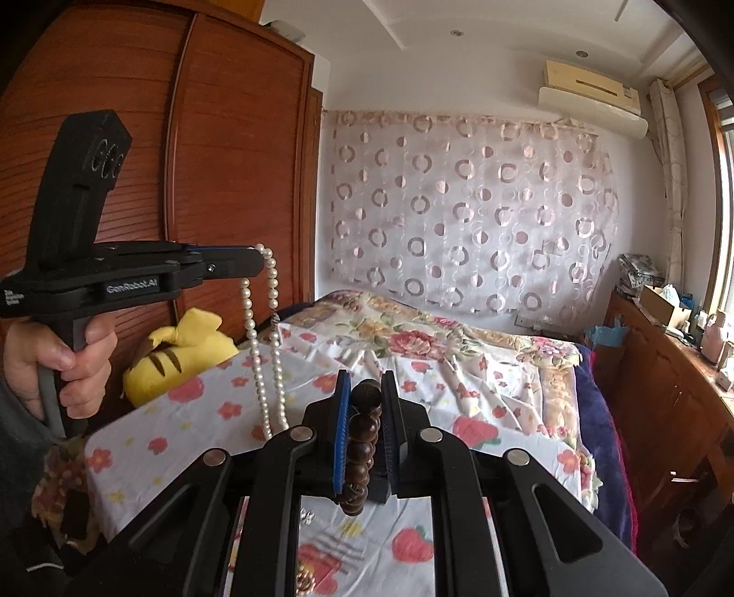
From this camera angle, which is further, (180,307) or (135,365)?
(180,307)

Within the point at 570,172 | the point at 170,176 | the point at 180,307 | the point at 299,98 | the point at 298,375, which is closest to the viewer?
the point at 298,375

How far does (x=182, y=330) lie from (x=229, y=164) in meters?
0.645

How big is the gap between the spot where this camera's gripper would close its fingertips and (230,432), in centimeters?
34.6

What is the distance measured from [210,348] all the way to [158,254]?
26.98 inches

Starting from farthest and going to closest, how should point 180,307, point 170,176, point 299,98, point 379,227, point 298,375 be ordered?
point 379,227 > point 299,98 > point 180,307 > point 170,176 > point 298,375

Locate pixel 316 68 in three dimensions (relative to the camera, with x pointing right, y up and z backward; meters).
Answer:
(-0.426, 2.070, -1.740)

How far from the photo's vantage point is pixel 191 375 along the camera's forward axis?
66.3cm

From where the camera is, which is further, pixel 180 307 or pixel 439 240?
pixel 439 240

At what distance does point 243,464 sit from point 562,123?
2.321 metres

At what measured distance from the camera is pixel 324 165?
2170 millimetres

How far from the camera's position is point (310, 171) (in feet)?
6.874

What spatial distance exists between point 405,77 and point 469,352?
2.084m

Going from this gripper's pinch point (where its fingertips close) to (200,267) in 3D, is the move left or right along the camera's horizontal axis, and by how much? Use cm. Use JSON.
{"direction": "left", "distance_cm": 9.0}

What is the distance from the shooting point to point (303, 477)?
6.6 cm

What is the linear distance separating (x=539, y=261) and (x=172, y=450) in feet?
7.079

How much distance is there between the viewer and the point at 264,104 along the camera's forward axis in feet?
3.010

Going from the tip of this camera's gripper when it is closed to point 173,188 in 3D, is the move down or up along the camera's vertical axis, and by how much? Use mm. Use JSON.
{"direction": "up", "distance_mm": 429}

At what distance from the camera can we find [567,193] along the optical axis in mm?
1465

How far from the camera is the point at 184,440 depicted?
1.075 feet

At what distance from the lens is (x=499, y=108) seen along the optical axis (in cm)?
147.4

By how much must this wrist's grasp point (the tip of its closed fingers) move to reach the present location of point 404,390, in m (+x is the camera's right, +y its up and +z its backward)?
(0.128, -0.230, -0.776)

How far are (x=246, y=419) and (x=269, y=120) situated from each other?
118.1cm

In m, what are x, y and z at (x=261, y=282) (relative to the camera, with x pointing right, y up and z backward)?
(-0.475, 0.126, -1.225)

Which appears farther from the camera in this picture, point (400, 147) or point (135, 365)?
point (400, 147)

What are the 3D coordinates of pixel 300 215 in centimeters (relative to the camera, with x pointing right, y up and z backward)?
(-33.4, 48.1, -135.8)

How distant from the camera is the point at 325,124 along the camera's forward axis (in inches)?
80.13
